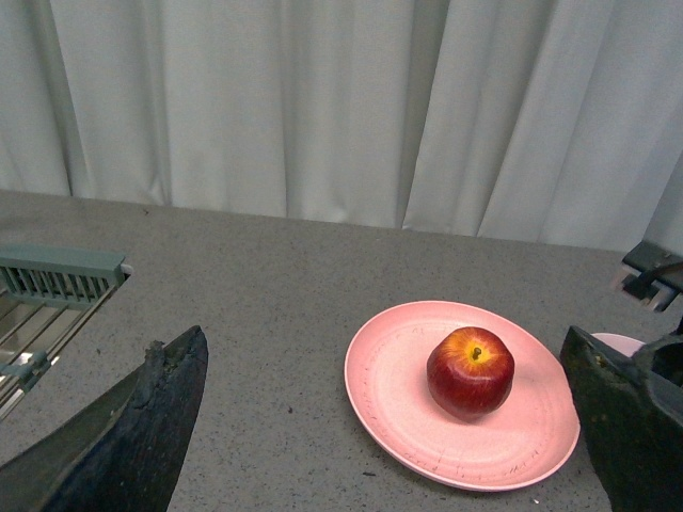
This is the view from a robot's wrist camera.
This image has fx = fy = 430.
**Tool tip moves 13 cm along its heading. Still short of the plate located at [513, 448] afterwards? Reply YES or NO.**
YES

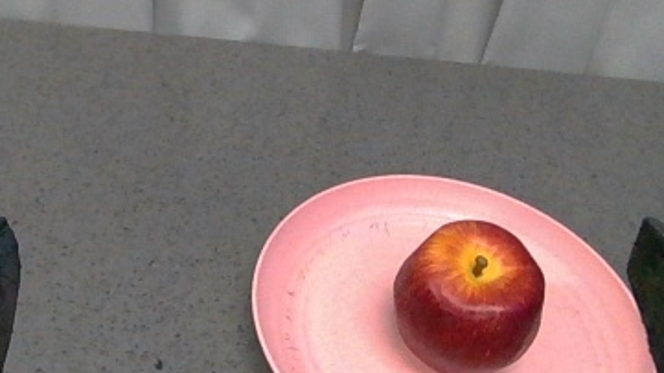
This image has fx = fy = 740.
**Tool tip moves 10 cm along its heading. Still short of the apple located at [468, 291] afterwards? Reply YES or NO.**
YES

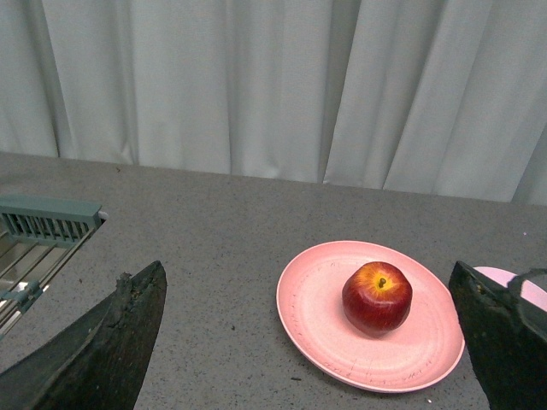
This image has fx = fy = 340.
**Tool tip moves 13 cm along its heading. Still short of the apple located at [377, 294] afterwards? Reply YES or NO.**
YES

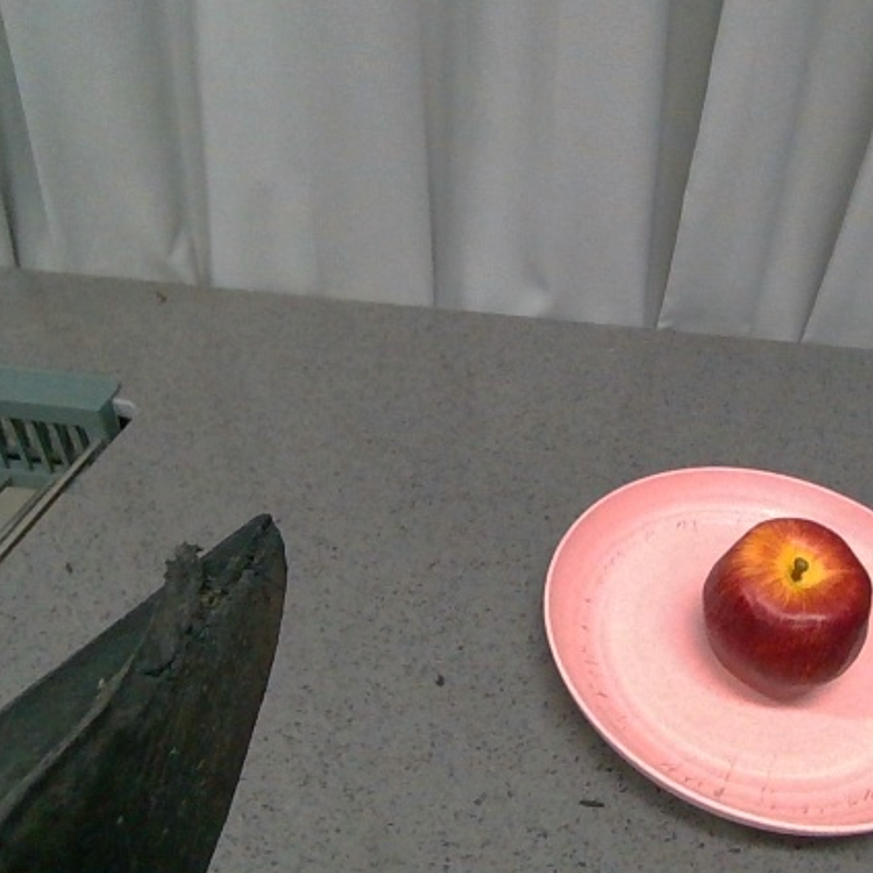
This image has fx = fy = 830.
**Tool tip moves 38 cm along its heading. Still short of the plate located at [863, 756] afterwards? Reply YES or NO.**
NO

